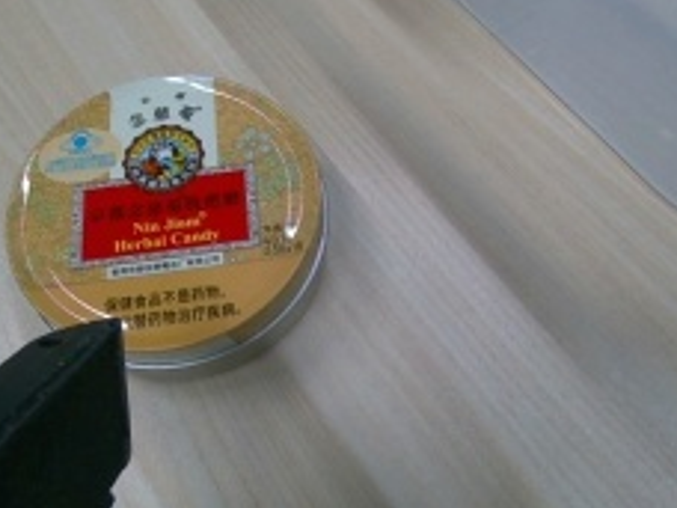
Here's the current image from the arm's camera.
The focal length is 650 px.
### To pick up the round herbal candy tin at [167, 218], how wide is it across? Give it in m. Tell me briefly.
The round herbal candy tin at [167, 218] is approximately 0.069 m in width.

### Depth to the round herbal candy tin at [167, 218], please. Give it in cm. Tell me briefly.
The distance from the camera to the round herbal candy tin at [167, 218] is 13.9 cm.

